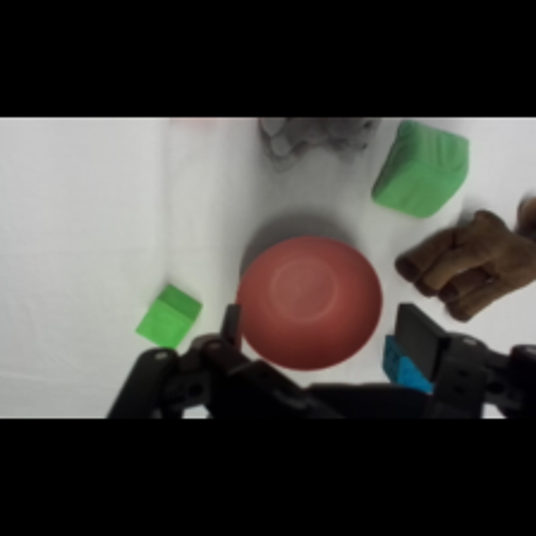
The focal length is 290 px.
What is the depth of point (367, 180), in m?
0.361
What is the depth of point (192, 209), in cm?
37.5
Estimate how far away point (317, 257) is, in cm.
37.8
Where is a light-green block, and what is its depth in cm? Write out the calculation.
Pixel: (424, 168)
Edge pixels: (392, 158), (458, 186)
Size in pixels = sqrt((458 - 392)^2 + (186 - 158)^2) = 72 px
Physical size: about 7.7 cm
Distance from the camera = focal length * physical size / size in pixels = 290 * 7.7 / 72 = 31.0 cm
